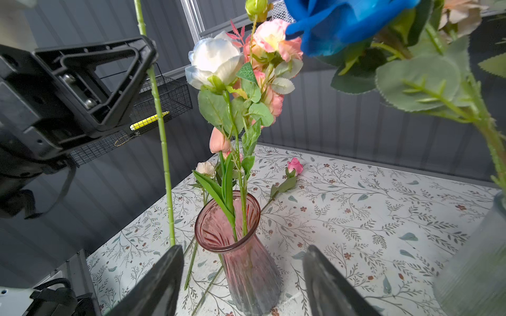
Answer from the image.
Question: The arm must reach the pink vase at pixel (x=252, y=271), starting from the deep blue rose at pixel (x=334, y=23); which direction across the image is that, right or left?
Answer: left

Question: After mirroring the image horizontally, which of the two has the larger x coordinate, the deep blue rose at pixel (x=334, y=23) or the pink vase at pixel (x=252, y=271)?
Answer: the pink vase

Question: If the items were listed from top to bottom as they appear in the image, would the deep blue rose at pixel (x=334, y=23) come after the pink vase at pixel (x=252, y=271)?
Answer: no

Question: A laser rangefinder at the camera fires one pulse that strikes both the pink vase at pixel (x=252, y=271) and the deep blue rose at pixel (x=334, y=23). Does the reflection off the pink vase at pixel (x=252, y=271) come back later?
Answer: yes

